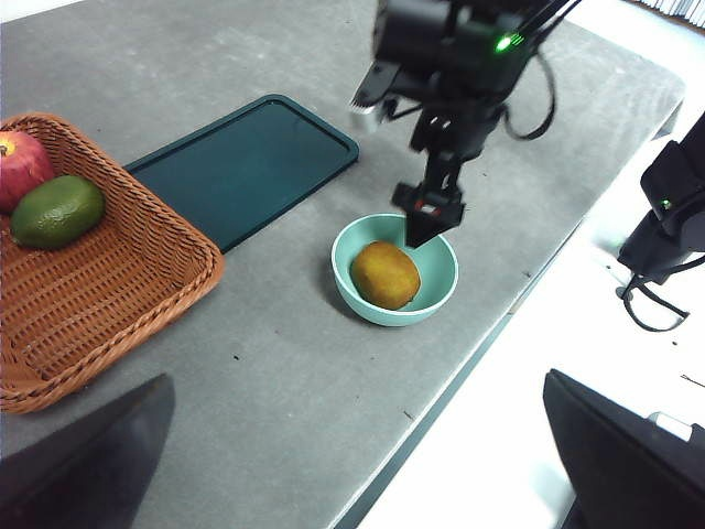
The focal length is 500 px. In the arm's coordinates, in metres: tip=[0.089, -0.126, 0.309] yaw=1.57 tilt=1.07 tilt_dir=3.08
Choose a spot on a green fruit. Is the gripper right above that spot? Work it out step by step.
Green fruit: at (62, 208)
Going straight down, the gripper lands: below the image
Error right in the image ≈ -0.244 m
Error up in the image ≈ 0.274 m
Image right, in the arm's axes = (cos(yaw), sin(yaw)) = (cos(1.57), sin(1.57)) = (0.001, 1.000)
Image up, in the arm's axes = (-sin(yaw), cos(yaw)) = (-1.000, 0.001)
Move = error right * image right + error up * image up = -0.244 * (0.001, 1.000) + 0.274 * (-1.000, 0.001) = (-0.274, -0.244) m
Goal = tip + move = (0.089, -0.126) + (-0.274, -0.244) = (-0.185, -0.370) m
Distance to move = sqrt((-0.274)^2 + (-0.244)^2) = 0.367 m
Lined up (within 0.02 m)? 0.367 >= 0.02, so no
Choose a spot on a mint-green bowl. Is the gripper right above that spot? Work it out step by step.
Mint-green bowl: at (434, 259)
Going straight down, the gripper lands: below the image
Error right in the image ≈ 0.101 m
Error up in the image ≈ 0.275 m
Image right, in the arm's axes = (cos(yaw), sin(yaw)) = (cos(1.57), sin(1.57)) = (0.001, 1.000)
Image up, in the arm's axes = (-sin(yaw), cos(yaw)) = (-1.000, 0.001)
Move = error right * image right + error up * image up = 0.101 * (0.001, 1.000) + 0.275 * (-1.000, 0.001) = (-0.275, 0.101) m
Goal = tip + move = (0.089, -0.126) + (-0.275, 0.101) = (-0.186, -0.025) m
Distance to move = sqrt((-0.275)^2 + 0.101^2) = 0.293 m
Lined up (within 0.02 m)? 0.293 >= 0.02, so no
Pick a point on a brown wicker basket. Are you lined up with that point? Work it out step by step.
Brown wicker basket: at (79, 303)
Going straight down, the gripper lands: below the image
Error right in the image ≈ -0.222 m
Error up in the image ≈ 0.208 m
Image right, in the arm's axes = (cos(yaw), sin(yaw)) = (cos(1.57), sin(1.57)) = (0.001, 1.000)
Image up, in the arm's axes = (-sin(yaw), cos(yaw)) = (-1.000, 0.001)
Move = error right * image right + error up * image up = -0.222 * (0.001, 1.000) + 0.208 * (-1.000, 0.001) = (-0.208, -0.222) m
Goal = tip + move = (0.089, -0.126) + (-0.208, -0.222) = (-0.119, -0.348) m
Distance to move = sqrt((-0.208)^2 + (-0.222)^2) = 0.304 m
Lined up (within 0.02 m)? 0.304 >= 0.02, so no
